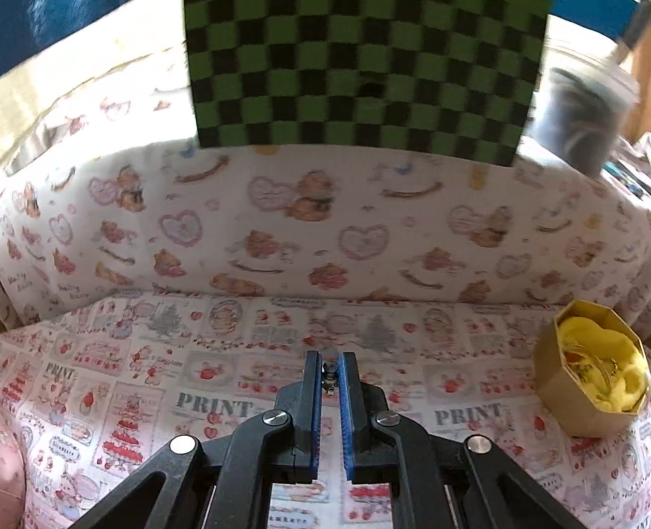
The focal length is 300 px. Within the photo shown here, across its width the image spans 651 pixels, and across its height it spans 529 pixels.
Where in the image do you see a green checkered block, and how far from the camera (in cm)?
[362,57], 10.6 cm

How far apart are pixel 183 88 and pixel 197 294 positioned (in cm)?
19.5

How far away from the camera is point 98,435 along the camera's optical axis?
14.0 centimetres

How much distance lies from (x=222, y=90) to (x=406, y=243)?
15.5 cm

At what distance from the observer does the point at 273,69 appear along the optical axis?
110mm

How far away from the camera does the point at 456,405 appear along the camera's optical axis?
177mm

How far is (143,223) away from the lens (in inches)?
7.61

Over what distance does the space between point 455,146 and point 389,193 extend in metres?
0.056

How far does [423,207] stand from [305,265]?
0.095m

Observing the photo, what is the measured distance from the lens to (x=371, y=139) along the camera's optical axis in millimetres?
136

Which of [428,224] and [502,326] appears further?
[502,326]

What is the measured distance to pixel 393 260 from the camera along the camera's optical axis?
21.9 centimetres

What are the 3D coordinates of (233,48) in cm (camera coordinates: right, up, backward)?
(-4.0, 9.6, -10.1)

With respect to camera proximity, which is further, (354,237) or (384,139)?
(354,237)

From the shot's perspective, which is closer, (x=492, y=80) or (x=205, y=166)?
(x=492, y=80)

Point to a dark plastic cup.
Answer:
(579, 120)

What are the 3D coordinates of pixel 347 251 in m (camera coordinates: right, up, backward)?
(0.016, 0.010, -0.213)

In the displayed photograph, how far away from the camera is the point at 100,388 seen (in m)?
0.170

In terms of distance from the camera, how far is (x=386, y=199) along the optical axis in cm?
18.4

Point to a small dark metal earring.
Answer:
(328, 375)

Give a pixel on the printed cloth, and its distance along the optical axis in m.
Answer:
[134,395], 0.168 m
